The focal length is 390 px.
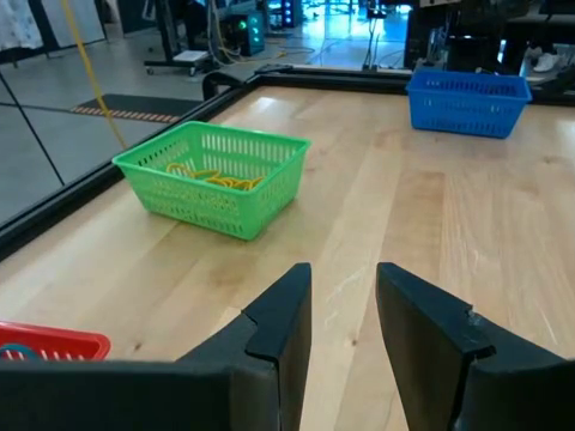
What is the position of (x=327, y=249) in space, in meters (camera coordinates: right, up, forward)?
(0.034, -0.029, 0.324)

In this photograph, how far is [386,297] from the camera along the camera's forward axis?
0.094 m

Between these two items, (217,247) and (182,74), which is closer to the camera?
(217,247)

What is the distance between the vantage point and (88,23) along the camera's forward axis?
5.289m

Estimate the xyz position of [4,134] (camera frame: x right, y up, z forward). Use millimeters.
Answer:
(-2240, 641, 3178)

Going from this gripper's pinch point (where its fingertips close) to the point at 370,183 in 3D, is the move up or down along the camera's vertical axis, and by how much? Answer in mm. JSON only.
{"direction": "up", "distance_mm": 54}

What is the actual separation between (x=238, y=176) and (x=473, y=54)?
0.449 metres

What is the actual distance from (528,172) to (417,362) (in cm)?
42.4

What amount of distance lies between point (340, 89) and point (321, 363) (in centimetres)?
57.9

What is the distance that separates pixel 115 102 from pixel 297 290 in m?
4.152

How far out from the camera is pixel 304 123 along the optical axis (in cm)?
57.2

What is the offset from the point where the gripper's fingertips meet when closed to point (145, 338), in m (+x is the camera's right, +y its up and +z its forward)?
(-0.109, -0.060, 0.149)

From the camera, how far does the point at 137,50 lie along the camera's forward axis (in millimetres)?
5268

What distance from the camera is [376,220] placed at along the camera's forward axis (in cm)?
35.6

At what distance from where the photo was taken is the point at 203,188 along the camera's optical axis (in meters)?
0.312

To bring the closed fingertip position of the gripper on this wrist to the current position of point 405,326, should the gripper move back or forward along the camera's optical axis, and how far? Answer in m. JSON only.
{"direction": "back", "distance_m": 0.027}

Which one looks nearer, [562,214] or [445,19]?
[562,214]

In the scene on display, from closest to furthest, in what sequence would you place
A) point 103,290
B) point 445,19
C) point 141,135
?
1. point 103,290
2. point 445,19
3. point 141,135

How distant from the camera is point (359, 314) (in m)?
0.263

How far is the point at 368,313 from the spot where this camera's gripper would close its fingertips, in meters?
0.166

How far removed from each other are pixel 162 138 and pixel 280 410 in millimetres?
379

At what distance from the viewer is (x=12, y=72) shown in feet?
16.320

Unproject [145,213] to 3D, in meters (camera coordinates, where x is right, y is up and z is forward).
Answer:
(-0.138, 0.002, 0.388)

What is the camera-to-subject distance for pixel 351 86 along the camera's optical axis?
2.298 feet

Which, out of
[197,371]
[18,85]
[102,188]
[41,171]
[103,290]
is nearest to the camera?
[197,371]

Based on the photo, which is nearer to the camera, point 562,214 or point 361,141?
point 562,214

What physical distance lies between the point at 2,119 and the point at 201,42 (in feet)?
7.893
